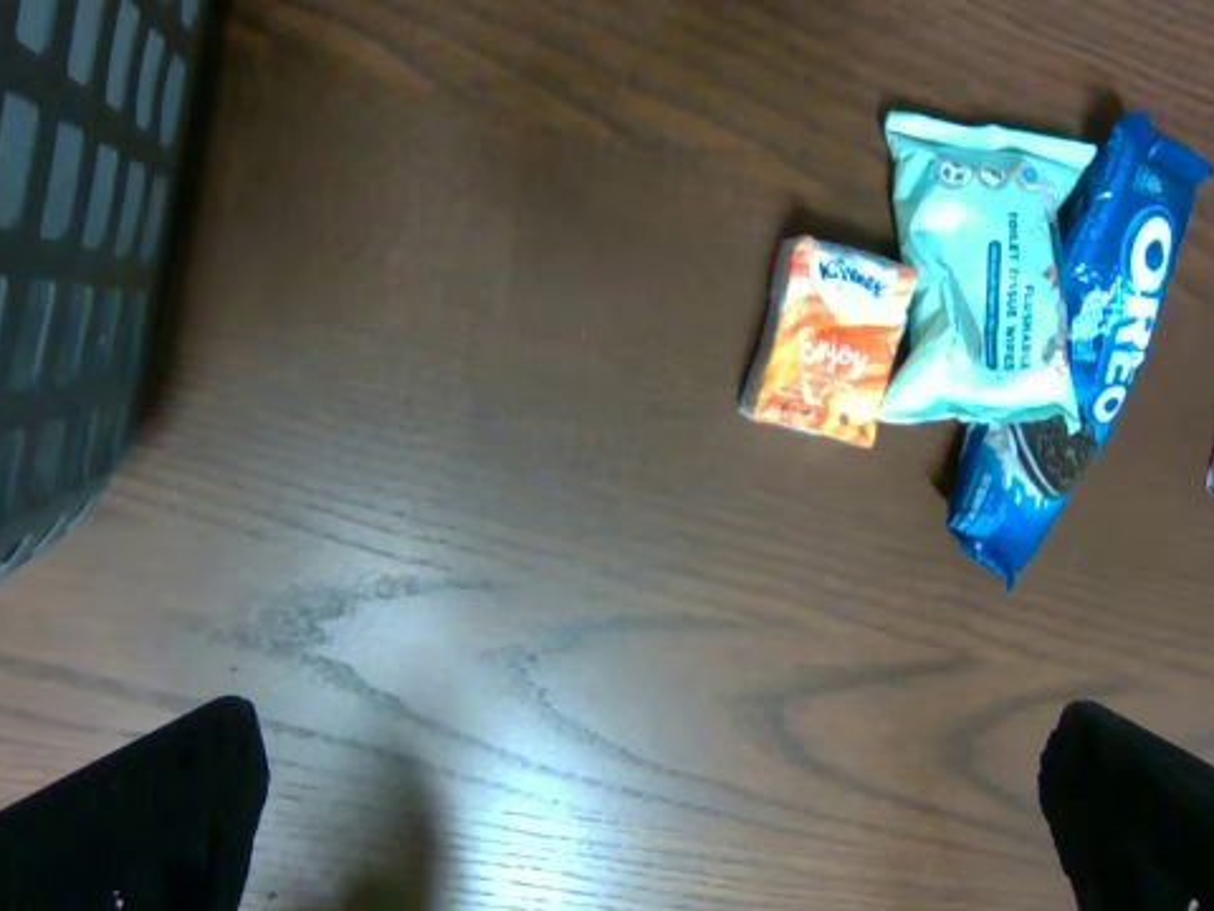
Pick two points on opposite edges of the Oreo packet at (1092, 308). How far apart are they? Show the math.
Real size: about 18.7 cm
Opposite edges: (980, 564), (1167, 140)
Size in the image = sqrt((1167 - 980)^2 + (564 - 140)^2) = 463 px
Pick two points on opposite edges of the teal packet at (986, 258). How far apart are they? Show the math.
Real size: about 11.6 cm
Opposite edges: (982, 421), (990, 128)
Size in the image = sqrt((990 - 982)^2 + (421 - 128)^2) = 293 px
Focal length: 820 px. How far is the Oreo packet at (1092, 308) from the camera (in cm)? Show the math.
Depth = focal length * real size / size in the image = 820 * 18.7 / 463 = 33.1 cm
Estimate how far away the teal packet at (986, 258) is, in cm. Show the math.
Depth = focal length * real size / size in the image = 820 * 11.6 / 293 = 32.5 cm
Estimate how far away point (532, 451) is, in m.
0.330
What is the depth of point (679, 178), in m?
0.325
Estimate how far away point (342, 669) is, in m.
0.329
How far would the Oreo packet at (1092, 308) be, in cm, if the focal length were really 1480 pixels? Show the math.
Depth = focal length * real size / size in the image = 1480 * 18.7 / 463 = 59.8 cm
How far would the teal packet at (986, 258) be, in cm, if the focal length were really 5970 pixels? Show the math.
Depth = focal length * real size / size in the image = 5970 * 11.6 / 293 = 236.4 cm
